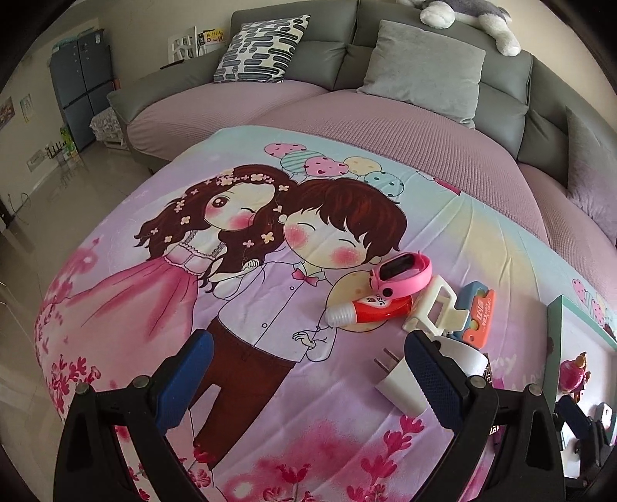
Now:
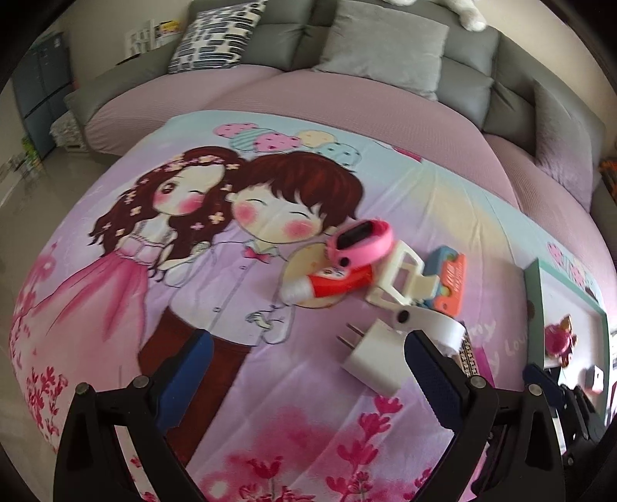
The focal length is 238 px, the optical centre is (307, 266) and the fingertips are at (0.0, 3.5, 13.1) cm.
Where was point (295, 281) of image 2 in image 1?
[340, 305]
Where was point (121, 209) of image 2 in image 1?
[170, 216]
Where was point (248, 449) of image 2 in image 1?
[280, 455]
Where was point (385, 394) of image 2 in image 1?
[411, 415]
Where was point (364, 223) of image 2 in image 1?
[406, 255]
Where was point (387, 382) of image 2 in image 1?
[414, 405]
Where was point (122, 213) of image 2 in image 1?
[170, 220]
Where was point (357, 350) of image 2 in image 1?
[391, 374]
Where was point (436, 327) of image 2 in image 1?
[462, 357]
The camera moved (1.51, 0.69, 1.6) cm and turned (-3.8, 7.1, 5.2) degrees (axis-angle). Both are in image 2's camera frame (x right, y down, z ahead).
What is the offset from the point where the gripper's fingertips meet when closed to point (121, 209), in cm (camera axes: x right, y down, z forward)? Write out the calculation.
In image 1: (170, 216)
Lens distortion: too large to triangulate
Depth: about 21.6 cm
Right of the camera: about -22.5 cm
Down from the camera: about -6.9 cm
From the fingertips = (right, down, depth) - fingertips = (-22.5, -6.9, 21.6) - (0.0, 3.5, 13.1) = (-22.5, -10.4, 8.5) cm
If I closed now, would that point be between the fingertips? no
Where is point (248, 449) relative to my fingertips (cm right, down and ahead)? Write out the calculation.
In image 1: (280, 455)
Lens distortion: too large to triangulate
Depth: about 12.2 cm
Right of the camera: about -4.0 cm
Down from the camera: about 12.4 cm
From the fingertips = (right, down, depth) - fingertips = (-4.0, 12.4, 12.2) - (0.0, 3.5, 13.1) = (-4.0, 8.9, -0.9) cm
If I closed now, would that point be between the fingertips? no
